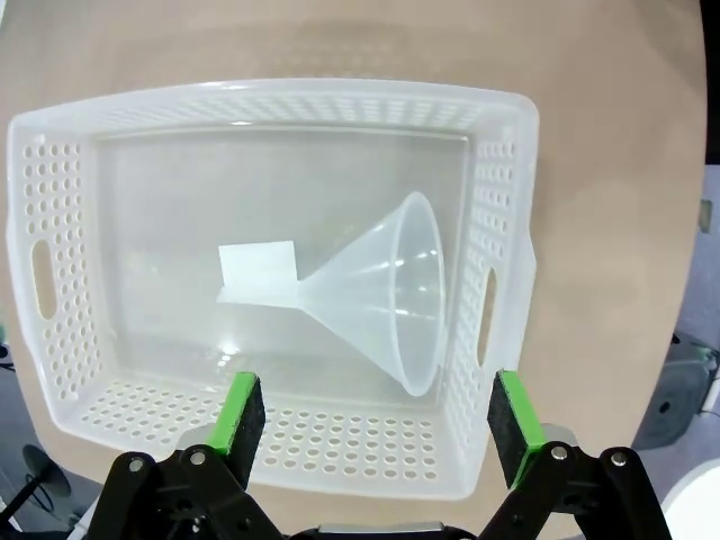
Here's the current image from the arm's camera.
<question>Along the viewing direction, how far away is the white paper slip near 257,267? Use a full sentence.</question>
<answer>The z-distance from the camera to the white paper slip near 257,267 is 258 millimetres.</answer>
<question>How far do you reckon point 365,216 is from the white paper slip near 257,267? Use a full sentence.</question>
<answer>The distance from point 365,216 to the white paper slip near 257,267 is 77 millimetres.</answer>
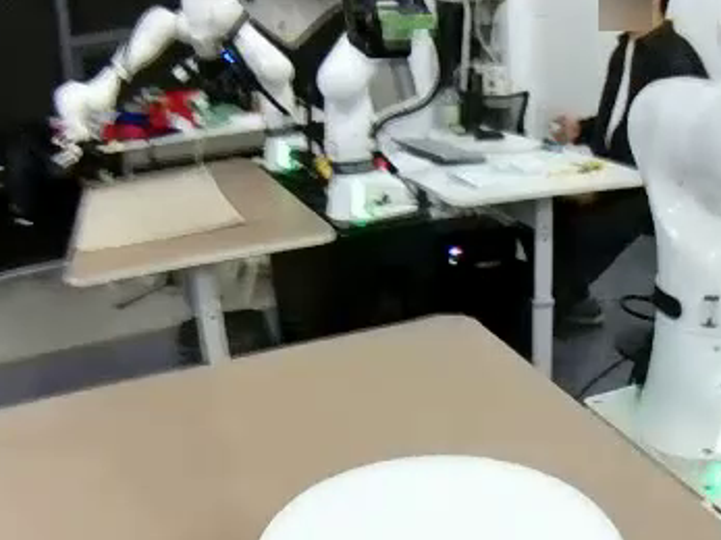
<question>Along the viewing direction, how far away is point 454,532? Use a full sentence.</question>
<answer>The z-distance from the camera to point 454,532 is 100 millimetres.</answer>
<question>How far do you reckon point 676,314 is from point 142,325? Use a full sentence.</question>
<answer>The distance from point 676,314 to point 142,325 is 3029 millimetres.</answer>
